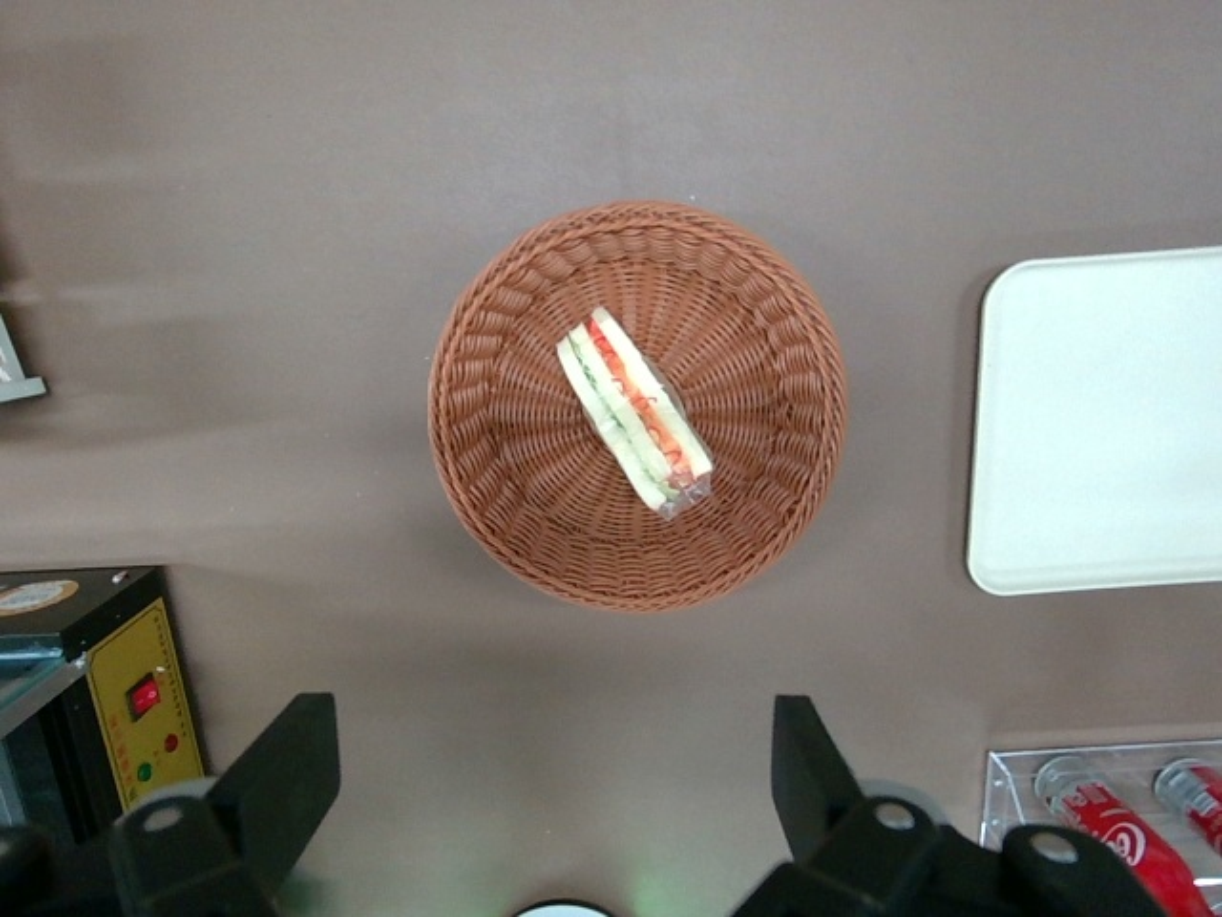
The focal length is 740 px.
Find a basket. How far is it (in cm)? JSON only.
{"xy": [499, 480], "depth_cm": 56.6}
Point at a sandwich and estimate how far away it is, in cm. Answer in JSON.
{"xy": [636, 413], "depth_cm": 47.8}
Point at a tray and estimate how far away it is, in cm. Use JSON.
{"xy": [1106, 421], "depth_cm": 57.4}
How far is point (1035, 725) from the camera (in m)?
0.649
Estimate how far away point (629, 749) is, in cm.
65.6
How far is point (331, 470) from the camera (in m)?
0.586
